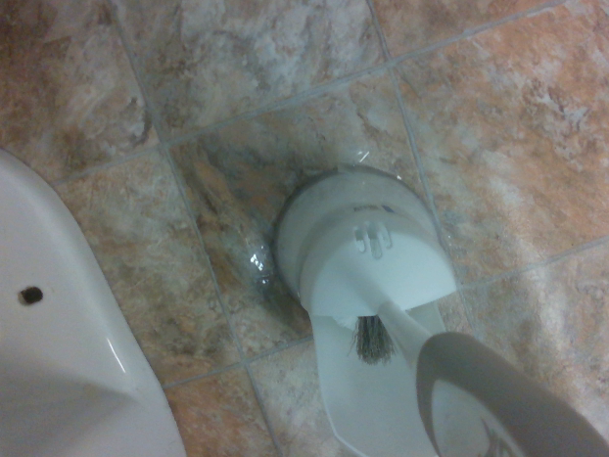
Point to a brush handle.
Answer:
(497, 404)

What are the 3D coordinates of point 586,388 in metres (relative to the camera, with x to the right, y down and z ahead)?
(0.242, 0.137, 0.516)

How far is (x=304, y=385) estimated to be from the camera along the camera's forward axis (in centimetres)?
51.8

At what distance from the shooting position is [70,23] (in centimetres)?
46.6

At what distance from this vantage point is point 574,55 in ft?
1.547

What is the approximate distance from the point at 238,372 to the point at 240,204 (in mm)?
146

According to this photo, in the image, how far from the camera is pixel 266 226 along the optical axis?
0.496m

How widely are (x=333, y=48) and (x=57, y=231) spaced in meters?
0.265

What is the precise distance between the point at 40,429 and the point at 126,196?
0.188 meters

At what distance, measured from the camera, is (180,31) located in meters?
0.468

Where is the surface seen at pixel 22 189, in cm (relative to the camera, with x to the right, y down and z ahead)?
(-22.3, -3.1, 47.4)

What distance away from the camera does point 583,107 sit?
47.8 cm

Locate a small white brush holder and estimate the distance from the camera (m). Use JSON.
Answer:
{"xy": [365, 252], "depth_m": 0.332}

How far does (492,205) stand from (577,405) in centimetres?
19.1

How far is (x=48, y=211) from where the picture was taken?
0.480 meters

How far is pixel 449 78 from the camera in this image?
474 mm
